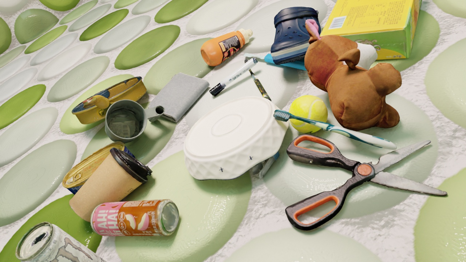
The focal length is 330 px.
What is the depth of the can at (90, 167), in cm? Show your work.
Opposite edges: (63, 186), (126, 147)
Actual span parallel to the image plane: about 15.8 cm
Apparent span = sqrt((126 - 63)^2 + (186 - 147)^2) = 74 px
Distance from the camera = focal length * actual span / apparent span = 330 * 15.8 / 74 = 70.5 cm
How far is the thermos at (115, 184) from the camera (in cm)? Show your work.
Opposite edges: (134, 157), (84, 220)
Actual span parallel to the image plane: about 15.3 cm
Apparent span = sqrt((134 - 84)^2 + (220 - 157)^2) = 80 px
Distance from the camera = focal length * actual span / apparent span = 330 * 15.3 / 80 = 63.1 cm
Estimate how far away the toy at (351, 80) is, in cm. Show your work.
Opposite edges: (306, 20), (395, 125)
Actual span parallel to the image plane: about 22.3 cm
Apparent span = sqrt((395 - 306)^2 + (125 - 20)^2) = 138 px
Distance from the camera = focal length * actual span / apparent span = 330 * 22.3 / 138 = 53.3 cm
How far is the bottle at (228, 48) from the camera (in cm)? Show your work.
Opposite edges: (205, 62), (250, 29)
Actual span parallel to the image plane: about 14.7 cm
Apparent span = sqrt((250 - 205)^2 + (62 - 29)^2) = 56 px
Distance from the camera = focal length * actual span / apparent span = 330 * 14.7 / 56 = 86.6 cm
